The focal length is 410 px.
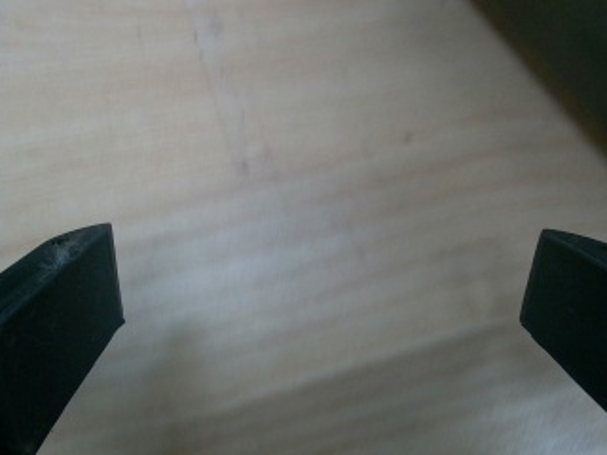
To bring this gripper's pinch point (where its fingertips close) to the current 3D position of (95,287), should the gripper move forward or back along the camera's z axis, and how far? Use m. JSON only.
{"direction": "back", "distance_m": 0.040}

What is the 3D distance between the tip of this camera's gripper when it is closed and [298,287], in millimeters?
11

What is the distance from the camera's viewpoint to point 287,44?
0.155 m

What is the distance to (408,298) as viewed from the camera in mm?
115

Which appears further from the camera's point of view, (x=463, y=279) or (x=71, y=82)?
(x=71, y=82)

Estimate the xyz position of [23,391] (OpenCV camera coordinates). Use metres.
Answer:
(-0.040, 0.023, 0.056)

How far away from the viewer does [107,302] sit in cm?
7.7

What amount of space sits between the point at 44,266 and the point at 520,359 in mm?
111

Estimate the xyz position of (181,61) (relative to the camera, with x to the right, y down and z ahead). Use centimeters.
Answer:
(-4.6, -6.2, 15.1)

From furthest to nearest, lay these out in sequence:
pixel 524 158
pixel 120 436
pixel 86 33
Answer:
pixel 86 33 > pixel 524 158 > pixel 120 436

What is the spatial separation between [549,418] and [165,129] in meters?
0.138

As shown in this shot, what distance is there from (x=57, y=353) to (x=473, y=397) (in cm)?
9.4

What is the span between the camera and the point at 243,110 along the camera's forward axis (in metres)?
0.141

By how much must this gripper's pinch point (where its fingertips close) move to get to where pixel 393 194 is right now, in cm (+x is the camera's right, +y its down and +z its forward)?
(2.4, -1.8, 1.4)

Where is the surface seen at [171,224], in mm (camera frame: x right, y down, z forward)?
(-40, -1, 123)

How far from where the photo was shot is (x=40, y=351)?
59mm

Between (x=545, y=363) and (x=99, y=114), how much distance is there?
0.156 m

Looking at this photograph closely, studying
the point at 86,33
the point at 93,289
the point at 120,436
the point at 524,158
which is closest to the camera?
the point at 93,289

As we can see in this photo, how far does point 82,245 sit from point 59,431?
0.192 feet

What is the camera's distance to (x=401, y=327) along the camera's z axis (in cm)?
11.2

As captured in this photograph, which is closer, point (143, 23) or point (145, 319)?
point (145, 319)

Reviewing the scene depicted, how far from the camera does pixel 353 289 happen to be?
116 millimetres

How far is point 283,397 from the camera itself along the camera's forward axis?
10.3 centimetres

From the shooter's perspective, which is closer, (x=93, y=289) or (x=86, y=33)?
(x=93, y=289)

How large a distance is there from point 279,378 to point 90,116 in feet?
0.357

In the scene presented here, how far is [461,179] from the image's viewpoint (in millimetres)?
131

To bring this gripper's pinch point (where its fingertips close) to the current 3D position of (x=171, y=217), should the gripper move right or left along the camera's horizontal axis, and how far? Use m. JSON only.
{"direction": "left", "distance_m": 0.044}
